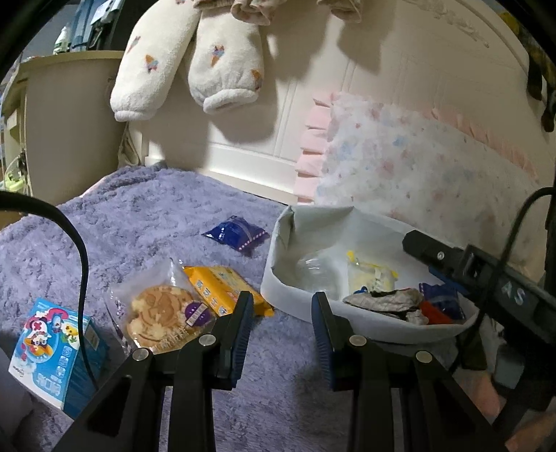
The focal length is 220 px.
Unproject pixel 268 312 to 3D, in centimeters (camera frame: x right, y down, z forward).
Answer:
(-1.1, 10.3, 25.3)

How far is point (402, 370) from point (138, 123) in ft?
2.35

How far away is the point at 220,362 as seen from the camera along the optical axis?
0.07 m

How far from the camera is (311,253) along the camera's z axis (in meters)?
0.33

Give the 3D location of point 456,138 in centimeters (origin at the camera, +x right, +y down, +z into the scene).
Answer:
(33.3, -17.3, 29.8)

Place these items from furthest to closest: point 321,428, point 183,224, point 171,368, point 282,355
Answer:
1. point 183,224
2. point 282,355
3. point 321,428
4. point 171,368

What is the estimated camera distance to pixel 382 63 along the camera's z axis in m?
0.32

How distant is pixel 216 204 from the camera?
0.43 metres

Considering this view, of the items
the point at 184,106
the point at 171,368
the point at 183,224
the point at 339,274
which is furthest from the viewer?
the point at 184,106

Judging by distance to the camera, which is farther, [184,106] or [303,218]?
[184,106]

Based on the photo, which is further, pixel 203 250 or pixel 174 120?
pixel 174 120

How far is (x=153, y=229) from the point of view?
0.33m

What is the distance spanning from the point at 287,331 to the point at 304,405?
0.300ft

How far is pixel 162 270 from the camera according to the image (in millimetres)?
257

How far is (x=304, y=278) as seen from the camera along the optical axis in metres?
0.31

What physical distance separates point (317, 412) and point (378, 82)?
531mm

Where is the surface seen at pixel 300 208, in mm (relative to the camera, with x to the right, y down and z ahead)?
(27, -22, 273)

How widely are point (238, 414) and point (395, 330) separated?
0.571ft

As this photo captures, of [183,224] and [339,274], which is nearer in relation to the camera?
[339,274]

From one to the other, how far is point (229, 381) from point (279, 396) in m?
0.15

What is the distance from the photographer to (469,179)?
0.28 meters

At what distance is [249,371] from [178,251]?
0.20 meters

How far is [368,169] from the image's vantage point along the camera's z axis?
0.32 meters
